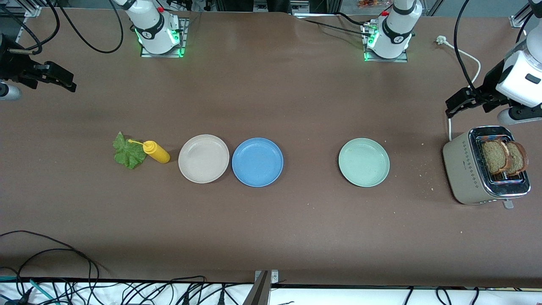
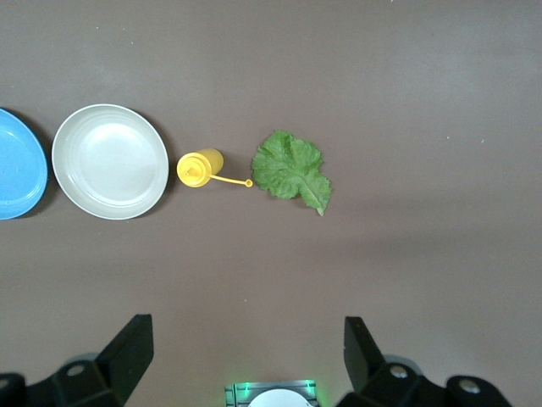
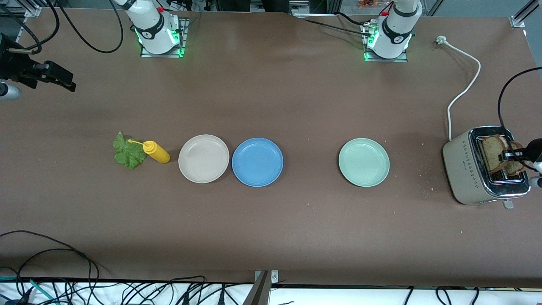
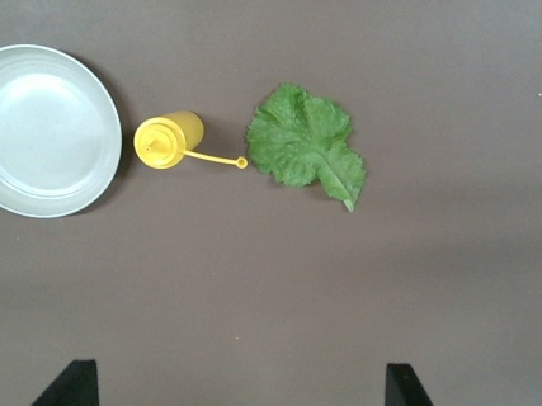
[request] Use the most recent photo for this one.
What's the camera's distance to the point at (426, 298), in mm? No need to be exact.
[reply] 645 millimeters.
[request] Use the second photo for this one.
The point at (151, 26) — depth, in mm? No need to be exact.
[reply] 532 millimeters.
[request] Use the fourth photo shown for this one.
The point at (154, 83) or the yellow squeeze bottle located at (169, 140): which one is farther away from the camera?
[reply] The point at (154, 83).
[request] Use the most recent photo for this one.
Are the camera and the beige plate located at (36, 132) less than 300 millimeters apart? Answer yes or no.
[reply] No.
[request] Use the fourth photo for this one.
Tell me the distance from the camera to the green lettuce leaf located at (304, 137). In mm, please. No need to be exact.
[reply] 577 millimeters.
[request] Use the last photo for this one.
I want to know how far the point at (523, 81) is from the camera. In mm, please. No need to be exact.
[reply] 575 millimeters.
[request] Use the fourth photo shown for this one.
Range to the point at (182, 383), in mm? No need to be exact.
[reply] 675 millimeters.
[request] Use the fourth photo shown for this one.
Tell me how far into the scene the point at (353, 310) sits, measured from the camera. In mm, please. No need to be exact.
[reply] 649 millimeters.
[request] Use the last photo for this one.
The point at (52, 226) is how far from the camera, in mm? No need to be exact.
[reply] 617 millimeters.
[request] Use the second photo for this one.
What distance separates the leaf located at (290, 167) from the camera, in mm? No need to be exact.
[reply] 579 millimeters.
